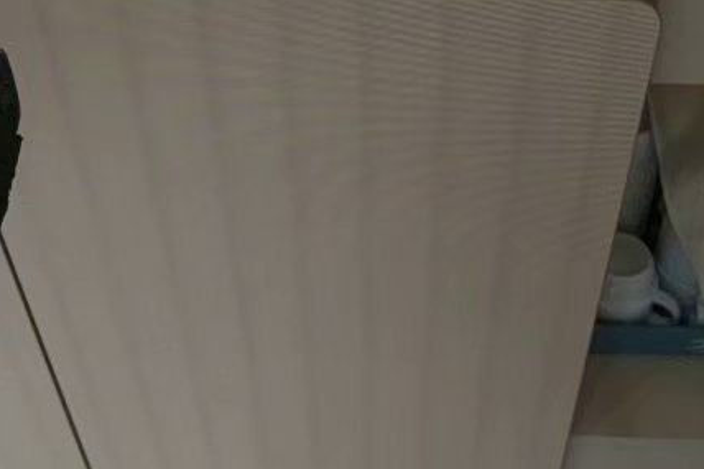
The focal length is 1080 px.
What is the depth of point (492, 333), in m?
0.769
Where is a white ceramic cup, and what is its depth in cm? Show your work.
Pixel: (634, 300)
Opposite edges: (639, 241), (639, 321)
Apparent span = 321 - 241 = 80 px
Real span: about 6.9 cm
Depth = focal length * real span / apparent span = 1080 * 6.9 / 80 = 93.2 cm
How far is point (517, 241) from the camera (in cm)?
70.0
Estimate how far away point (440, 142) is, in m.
0.644
